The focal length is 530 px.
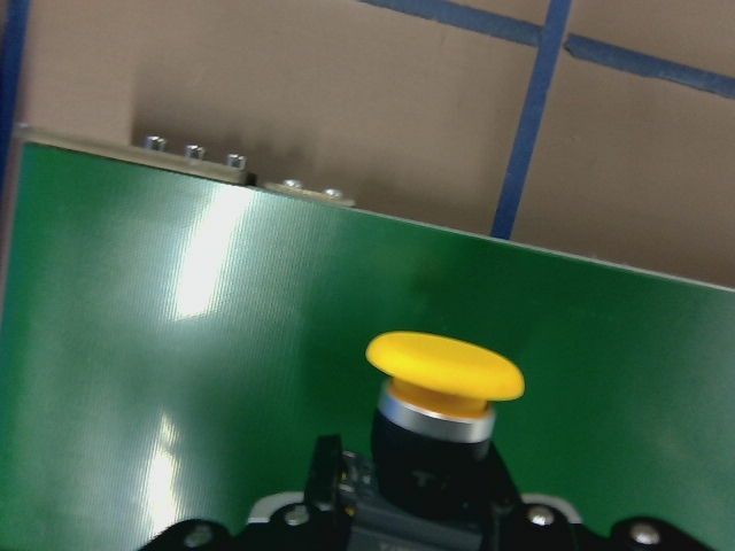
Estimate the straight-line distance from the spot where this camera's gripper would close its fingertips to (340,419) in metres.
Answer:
0.04

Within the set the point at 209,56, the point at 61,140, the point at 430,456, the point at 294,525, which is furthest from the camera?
the point at 209,56

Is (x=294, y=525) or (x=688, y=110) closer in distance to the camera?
(x=294, y=525)

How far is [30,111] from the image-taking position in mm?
241

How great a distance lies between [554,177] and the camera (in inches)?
10.04

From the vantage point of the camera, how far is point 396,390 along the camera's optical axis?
0.462ft

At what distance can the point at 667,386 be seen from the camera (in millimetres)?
199

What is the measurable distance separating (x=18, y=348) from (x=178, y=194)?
0.08 metres

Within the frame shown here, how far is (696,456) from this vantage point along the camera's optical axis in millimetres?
203

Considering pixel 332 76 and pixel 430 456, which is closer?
pixel 430 456

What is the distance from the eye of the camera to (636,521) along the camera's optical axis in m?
0.11

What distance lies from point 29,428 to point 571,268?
8.01 inches

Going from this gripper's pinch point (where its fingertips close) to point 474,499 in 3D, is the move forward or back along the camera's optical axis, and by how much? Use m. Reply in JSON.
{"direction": "back", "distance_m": 0.038}

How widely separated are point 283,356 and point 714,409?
0.537 feet

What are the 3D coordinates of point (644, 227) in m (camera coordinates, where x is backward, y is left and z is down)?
(-0.260, -0.134, -0.024)

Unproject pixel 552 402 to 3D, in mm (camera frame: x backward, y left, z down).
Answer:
(-199, -68, 46)

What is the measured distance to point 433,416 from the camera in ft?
0.43

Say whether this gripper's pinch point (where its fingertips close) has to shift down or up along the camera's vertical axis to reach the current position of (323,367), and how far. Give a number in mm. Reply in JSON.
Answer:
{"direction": "up", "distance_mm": 25}

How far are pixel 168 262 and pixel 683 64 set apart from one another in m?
0.25

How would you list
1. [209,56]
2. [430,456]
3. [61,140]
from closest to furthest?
[430,456] < [61,140] < [209,56]

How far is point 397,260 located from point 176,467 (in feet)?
0.36

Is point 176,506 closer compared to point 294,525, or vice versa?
point 294,525

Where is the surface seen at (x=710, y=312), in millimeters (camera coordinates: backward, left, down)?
(-196, -125, 13)

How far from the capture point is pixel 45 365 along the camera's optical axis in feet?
0.62

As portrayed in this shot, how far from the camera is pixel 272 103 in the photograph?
9.66 inches

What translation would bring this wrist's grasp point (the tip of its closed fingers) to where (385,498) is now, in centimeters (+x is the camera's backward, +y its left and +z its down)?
(3.9, 0.9, -0.7)

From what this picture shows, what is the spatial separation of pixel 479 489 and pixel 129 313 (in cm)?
13.2
